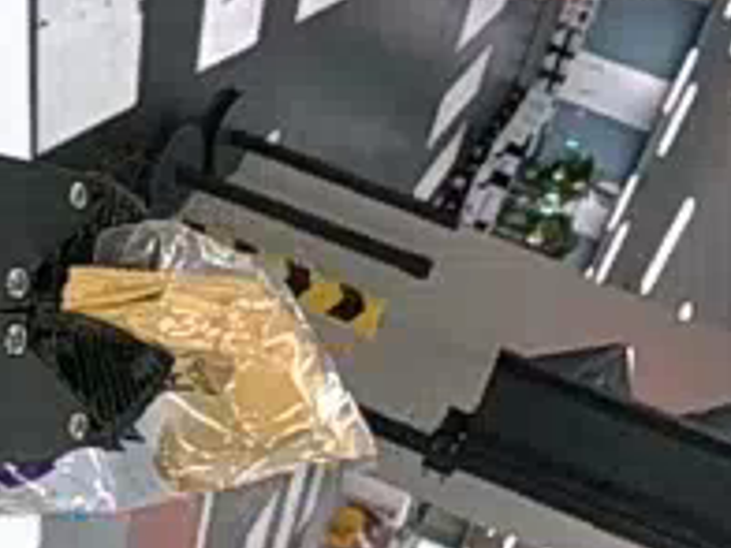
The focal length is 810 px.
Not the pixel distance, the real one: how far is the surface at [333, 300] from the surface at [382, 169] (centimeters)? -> It's about 327.4 centimeters.
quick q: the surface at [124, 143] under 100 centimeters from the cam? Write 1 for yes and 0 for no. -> 0
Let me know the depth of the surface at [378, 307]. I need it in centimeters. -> Approximately 259.0 centimeters.
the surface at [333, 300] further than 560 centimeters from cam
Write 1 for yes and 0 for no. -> 0
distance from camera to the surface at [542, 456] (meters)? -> Depth: 1.722 meters.
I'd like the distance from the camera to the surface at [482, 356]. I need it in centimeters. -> Its depth is about 254.2 centimeters.
